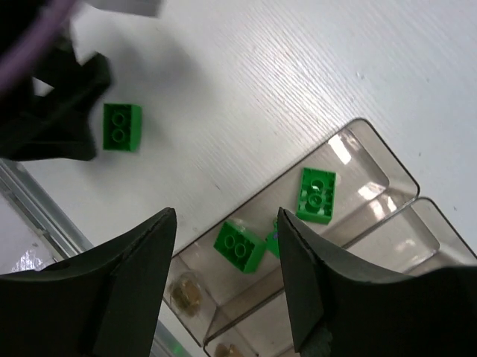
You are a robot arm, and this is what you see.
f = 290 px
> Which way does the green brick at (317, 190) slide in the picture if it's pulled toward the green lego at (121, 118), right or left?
Left
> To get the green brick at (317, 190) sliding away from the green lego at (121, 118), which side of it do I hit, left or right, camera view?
Left
